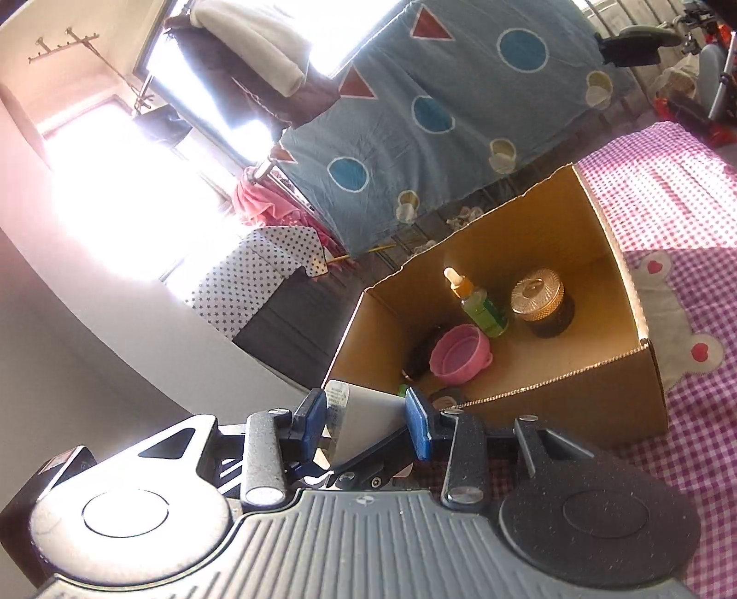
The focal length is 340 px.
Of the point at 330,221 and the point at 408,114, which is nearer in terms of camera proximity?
the point at 408,114

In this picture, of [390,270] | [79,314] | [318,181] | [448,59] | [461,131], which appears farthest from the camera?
[390,270]

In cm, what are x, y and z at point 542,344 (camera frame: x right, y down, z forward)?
(16.6, 2.8, 29.7)

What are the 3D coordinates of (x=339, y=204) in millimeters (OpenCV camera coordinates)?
(-139, -579, 1751)

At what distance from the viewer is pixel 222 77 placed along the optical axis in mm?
880

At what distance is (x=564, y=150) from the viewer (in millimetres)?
1222

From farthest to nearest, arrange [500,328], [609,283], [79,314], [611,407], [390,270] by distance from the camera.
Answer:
[390,270] > [79,314] > [500,328] > [609,283] > [611,407]

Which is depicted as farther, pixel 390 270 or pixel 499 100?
pixel 390 270

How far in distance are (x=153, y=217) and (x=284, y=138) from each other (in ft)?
2.874

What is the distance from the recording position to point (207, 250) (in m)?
1.756

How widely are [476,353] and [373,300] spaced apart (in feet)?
0.524

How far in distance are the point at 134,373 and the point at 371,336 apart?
77.2cm

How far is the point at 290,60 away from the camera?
875 millimetres

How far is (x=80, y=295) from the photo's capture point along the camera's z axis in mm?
727

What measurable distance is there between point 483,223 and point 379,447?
0.265 metres

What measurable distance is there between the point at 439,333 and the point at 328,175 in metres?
1.464

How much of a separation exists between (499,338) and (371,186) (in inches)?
56.61

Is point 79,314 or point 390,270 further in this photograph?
point 390,270

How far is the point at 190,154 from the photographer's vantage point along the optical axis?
71.85 inches

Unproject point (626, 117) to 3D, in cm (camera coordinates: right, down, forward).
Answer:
(112.4, -85.4, 98.9)

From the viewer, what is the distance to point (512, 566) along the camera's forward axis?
4.0 centimetres

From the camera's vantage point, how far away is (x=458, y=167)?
4.650 feet

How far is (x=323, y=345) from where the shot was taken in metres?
1.361
